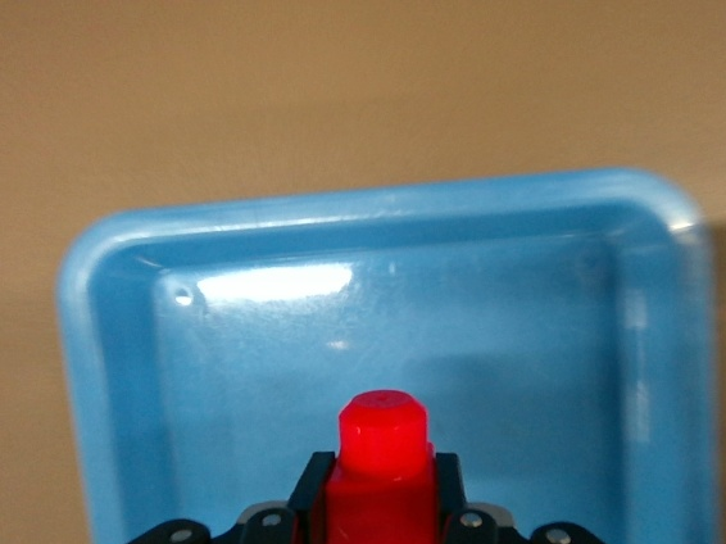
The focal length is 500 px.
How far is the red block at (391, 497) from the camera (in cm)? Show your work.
Physical span ≈ 2.9 cm
Edges: (327, 497), (434, 497)
Span in the image = 434 - 327 = 107 px
Depth = focal length × physical span / span in the image = 500 × 2.9 / 107 = 13.6 cm
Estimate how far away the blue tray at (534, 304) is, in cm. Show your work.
Physical span ≈ 26.4 cm
Edges: (73, 407), (712, 391)
Span in the image = √((712 - 73)² + (407 - 391)²) = 639 px
Depth = focal length × physical span / span in the image = 500 × 26.4 / 639 = 20.7 cm
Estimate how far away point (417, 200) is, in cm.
19.7
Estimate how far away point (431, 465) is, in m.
0.15
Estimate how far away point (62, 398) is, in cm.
23.8
